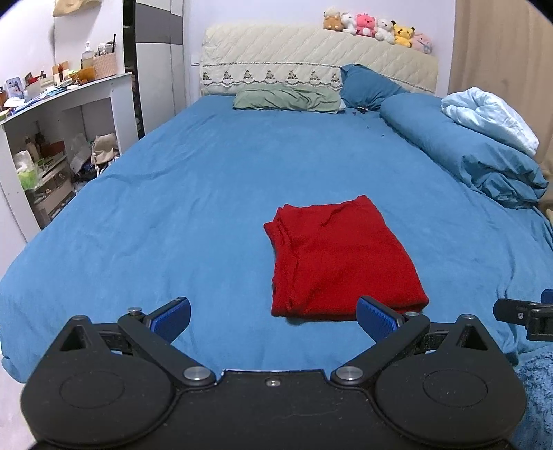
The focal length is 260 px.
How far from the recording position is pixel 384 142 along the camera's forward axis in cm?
94.0

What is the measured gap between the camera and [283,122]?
1073 millimetres

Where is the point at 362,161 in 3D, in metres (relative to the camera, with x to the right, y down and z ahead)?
(0.277, -0.242, 0.747)

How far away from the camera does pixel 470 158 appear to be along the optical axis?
0.609 metres

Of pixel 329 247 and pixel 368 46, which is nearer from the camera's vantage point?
pixel 329 247

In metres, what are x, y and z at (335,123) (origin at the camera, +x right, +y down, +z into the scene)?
(0.298, -0.558, 1.125)

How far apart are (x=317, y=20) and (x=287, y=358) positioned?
204.7 centimetres

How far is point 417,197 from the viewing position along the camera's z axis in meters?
0.586

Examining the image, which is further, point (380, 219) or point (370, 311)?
point (380, 219)

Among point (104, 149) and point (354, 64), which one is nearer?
point (104, 149)

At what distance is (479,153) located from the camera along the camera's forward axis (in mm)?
589

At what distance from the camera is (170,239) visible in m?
0.429

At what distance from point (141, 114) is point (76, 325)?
1376mm

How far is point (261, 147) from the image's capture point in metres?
0.799

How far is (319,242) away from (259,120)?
0.890 m

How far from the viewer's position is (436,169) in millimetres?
732

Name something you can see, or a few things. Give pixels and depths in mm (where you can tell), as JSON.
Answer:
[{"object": "blue bed sheet", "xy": [194, 194], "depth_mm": 553}, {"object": "rolled blue duvet", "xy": [477, 156], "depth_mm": 592}, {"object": "red garment", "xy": [339, 256], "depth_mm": 361}, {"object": "pale blue blanket", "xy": [491, 114]}]

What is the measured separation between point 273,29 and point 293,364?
1951mm
